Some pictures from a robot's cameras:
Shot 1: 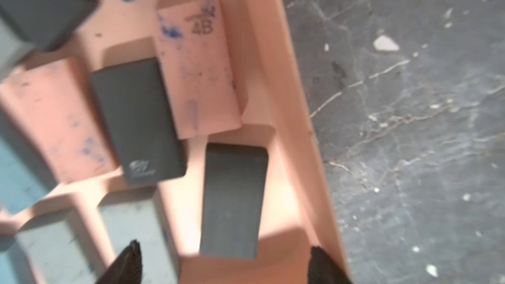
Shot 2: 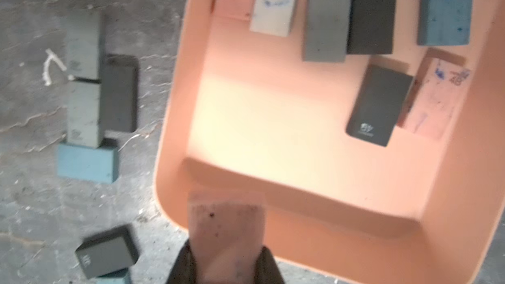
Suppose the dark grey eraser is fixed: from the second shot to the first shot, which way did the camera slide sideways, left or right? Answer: right
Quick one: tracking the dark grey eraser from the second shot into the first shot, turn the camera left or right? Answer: left
